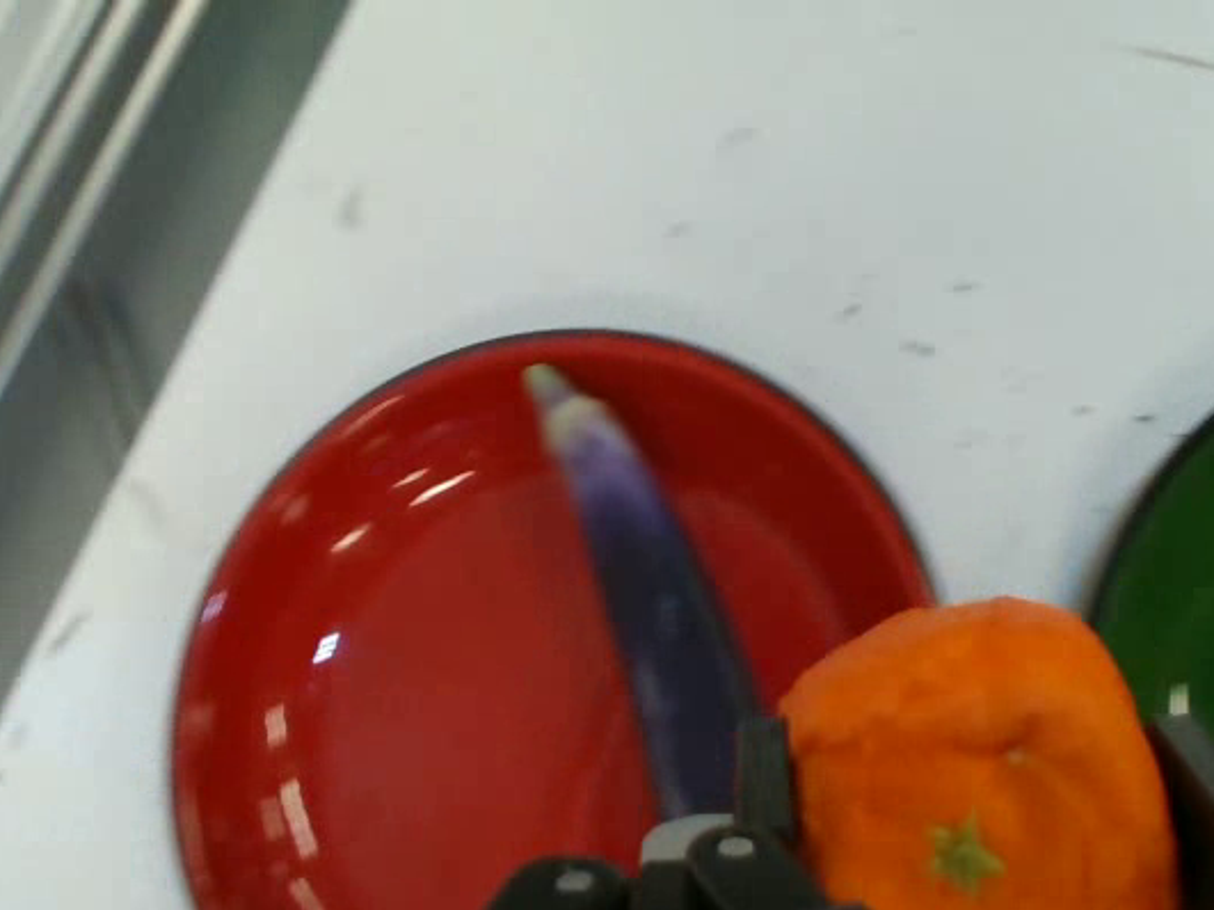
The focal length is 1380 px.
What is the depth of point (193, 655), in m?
0.44
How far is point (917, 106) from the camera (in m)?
0.46
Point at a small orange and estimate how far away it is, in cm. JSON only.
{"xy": [981, 801], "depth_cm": 16.3}
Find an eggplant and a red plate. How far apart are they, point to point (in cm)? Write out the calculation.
Eggplant: pixel (687, 673), depth ≈ 39.8 cm
Red plate: pixel (408, 725), depth ≈ 45.0 cm
Gap across the image ≈ 9.4 cm
Depth gap = 45.0 − 39.8 = 5.2 cm
Straight-line distance = √(gap across the image² + depth gap²) = √(9.4² + 5.2²) = 10.7 cm
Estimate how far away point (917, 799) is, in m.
0.16
